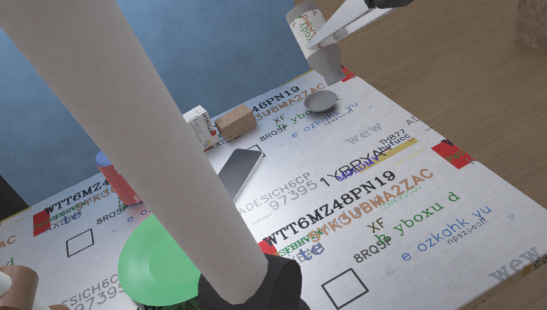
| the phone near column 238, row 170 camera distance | 94.0 cm. |
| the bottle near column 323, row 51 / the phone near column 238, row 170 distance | 36.8 cm. |
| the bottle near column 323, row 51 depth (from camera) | 65.2 cm. |
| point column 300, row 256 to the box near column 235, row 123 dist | 38.1 cm. |
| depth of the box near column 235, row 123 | 102.1 cm. |
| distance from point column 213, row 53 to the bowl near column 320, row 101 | 37.7 cm. |
